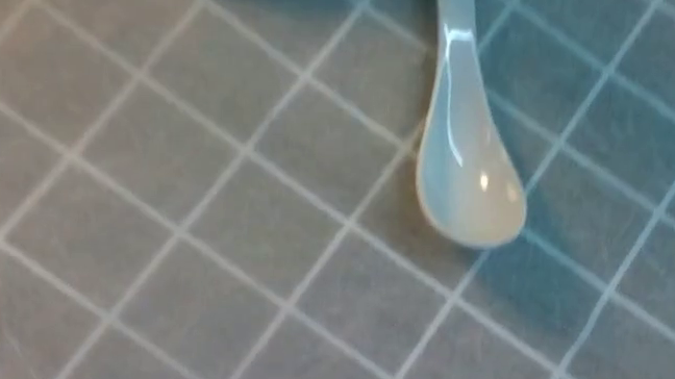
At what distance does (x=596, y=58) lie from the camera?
1.249 feet

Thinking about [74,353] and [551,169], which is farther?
[551,169]

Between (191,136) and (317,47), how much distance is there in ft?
0.20

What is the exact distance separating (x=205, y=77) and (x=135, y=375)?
0.367 ft

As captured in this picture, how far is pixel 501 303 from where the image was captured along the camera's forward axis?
0.35 m

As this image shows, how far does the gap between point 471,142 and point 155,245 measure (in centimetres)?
12.3

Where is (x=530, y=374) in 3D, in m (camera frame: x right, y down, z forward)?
(0.072, 0.069, 0.347)

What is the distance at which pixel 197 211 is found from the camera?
0.35 meters

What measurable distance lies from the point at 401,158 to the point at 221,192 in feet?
0.23

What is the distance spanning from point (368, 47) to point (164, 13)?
0.08 meters

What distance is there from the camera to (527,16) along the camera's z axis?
38.2 cm

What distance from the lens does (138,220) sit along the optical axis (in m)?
0.35

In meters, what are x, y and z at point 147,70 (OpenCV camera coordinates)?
(-0.071, -0.045, 0.361)

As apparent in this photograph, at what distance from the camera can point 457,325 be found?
349 millimetres

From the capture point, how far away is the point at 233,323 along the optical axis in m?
0.34

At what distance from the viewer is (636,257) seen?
362mm

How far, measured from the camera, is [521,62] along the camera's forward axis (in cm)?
37.7

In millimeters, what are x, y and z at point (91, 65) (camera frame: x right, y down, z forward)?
(-91, -46, 360)

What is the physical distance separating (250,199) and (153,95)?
0.05 meters

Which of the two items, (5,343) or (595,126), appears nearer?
(5,343)
